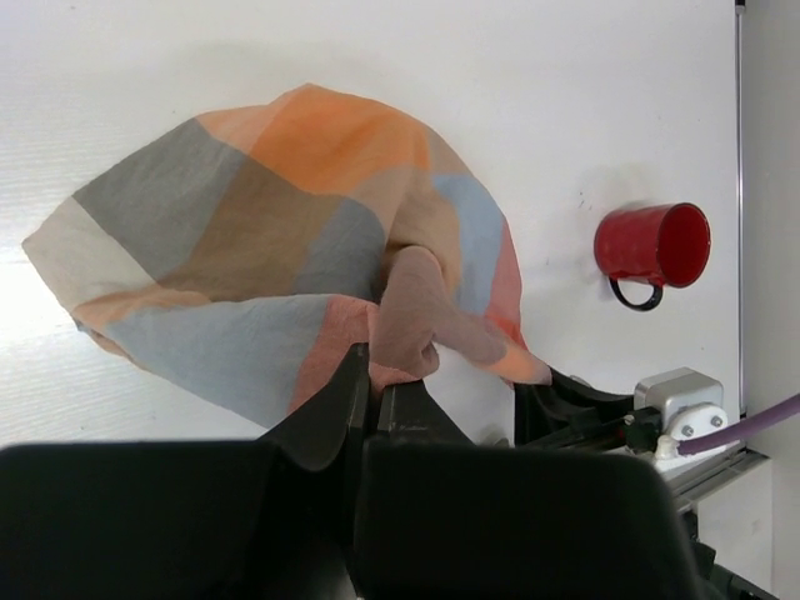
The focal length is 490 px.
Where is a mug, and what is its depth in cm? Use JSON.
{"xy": [645, 256], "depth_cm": 50.3}
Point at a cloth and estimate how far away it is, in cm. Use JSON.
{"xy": [279, 234], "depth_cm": 29.7}
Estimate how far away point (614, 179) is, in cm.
56.8
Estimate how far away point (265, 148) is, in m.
0.318
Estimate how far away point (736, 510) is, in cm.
75.0
